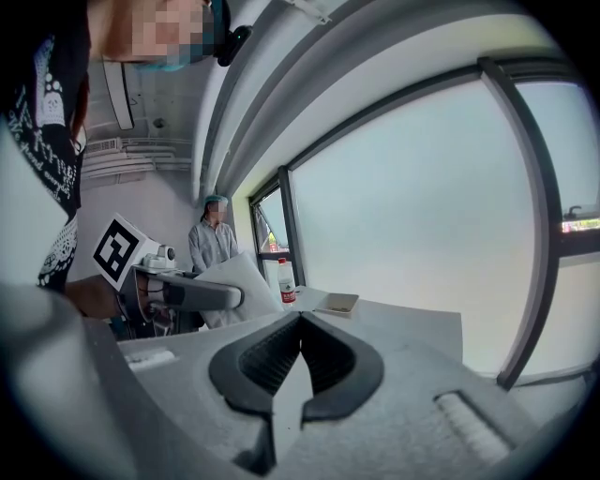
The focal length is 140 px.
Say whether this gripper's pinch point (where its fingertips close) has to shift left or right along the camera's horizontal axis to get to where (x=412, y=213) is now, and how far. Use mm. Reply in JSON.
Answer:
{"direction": "right", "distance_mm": 602}

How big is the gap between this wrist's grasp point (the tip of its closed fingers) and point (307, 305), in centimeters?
53.8

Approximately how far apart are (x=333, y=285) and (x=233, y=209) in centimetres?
163.5

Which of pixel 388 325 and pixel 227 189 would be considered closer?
pixel 388 325

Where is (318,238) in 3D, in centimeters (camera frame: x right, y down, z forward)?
(14.0, -1.5, 120.6)

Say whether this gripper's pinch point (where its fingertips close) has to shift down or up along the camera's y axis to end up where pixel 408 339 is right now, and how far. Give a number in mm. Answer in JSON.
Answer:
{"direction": "down", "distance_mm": 203}

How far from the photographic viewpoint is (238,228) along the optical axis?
188.8 cm

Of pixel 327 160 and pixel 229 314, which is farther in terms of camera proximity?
pixel 327 160

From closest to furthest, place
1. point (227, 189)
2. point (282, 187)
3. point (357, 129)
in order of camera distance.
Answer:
1. point (357, 129)
2. point (282, 187)
3. point (227, 189)

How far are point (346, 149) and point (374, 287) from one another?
0.97 meters

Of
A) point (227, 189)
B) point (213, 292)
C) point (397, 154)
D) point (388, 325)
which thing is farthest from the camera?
point (227, 189)

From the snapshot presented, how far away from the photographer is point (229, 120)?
0.77 meters

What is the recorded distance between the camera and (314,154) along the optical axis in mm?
1082

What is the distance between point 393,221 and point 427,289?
0.43 m

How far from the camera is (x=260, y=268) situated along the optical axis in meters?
2.03

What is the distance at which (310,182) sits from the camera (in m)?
1.19

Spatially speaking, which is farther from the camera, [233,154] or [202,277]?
[233,154]

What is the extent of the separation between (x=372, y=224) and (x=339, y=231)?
10.14 inches

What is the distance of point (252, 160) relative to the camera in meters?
1.18

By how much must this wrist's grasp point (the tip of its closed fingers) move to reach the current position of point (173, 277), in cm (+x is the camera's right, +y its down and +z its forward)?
(-12.5, -1.4, 0.7)

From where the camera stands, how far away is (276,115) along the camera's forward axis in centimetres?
83.5

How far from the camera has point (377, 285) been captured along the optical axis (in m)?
0.84

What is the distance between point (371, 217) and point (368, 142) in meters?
0.49

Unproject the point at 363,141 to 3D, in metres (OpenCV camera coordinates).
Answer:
(0.403, -0.654, 0.777)

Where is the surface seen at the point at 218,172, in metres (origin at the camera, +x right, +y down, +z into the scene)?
(-0.975, -0.793, 1.432)

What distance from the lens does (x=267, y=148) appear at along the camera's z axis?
3.159 feet

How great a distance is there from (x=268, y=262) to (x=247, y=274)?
6.016 feet
